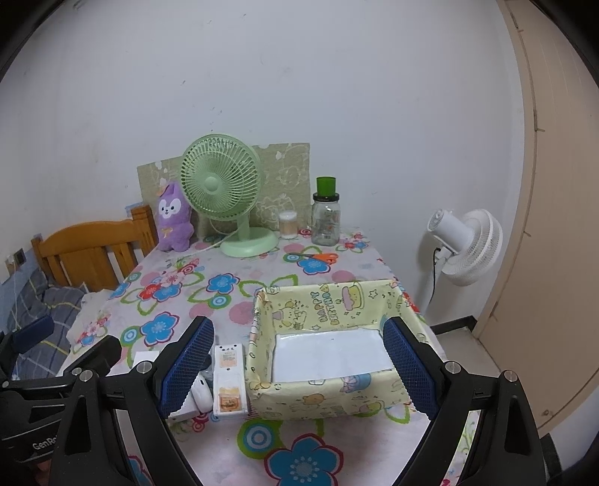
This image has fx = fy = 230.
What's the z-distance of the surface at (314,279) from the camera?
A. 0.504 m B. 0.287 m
A. 0.504 m
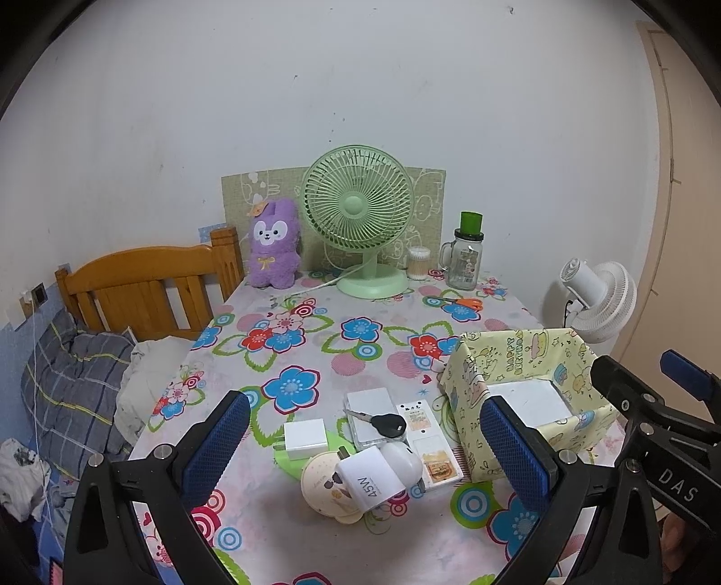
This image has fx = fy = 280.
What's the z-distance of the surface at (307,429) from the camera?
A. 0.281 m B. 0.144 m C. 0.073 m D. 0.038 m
A. 0.281 m
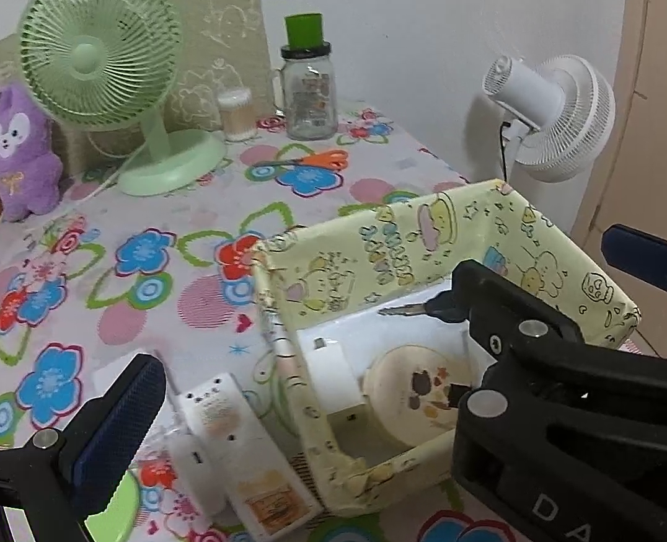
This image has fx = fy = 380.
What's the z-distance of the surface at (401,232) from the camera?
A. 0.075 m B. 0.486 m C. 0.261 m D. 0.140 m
C. 0.261 m
